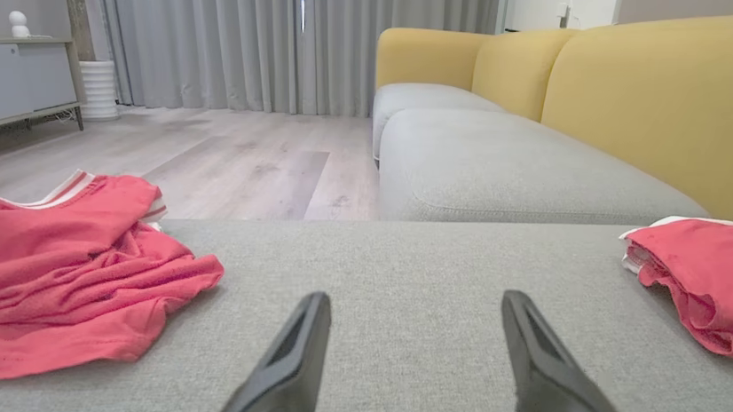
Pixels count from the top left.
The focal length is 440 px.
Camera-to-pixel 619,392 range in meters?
Approximately 0.22 metres.
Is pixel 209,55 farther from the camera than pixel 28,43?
Yes.
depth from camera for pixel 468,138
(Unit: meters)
Approximately 1.04 metres.
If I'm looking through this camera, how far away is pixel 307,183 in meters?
Approximately 1.93 metres.
